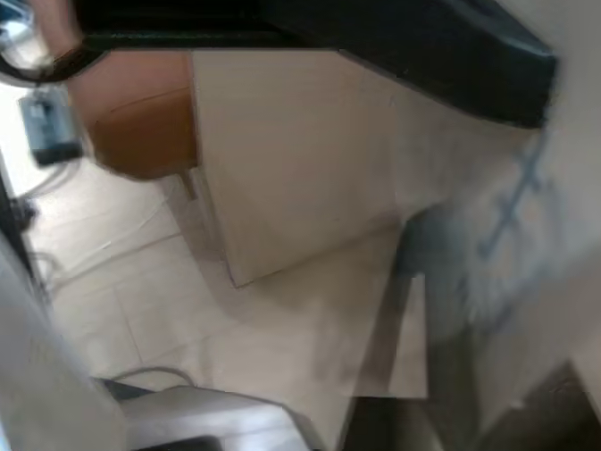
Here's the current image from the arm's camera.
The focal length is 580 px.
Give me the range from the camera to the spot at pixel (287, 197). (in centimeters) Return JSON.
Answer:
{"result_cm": 104.9}
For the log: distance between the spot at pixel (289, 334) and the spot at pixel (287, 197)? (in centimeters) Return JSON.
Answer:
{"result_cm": 24.8}
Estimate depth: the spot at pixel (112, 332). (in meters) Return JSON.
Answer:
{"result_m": 1.128}
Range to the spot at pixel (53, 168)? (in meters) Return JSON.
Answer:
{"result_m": 1.451}
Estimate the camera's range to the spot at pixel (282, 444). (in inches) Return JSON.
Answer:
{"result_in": 28.3}
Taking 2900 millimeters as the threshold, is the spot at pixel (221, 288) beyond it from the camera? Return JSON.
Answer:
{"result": false}
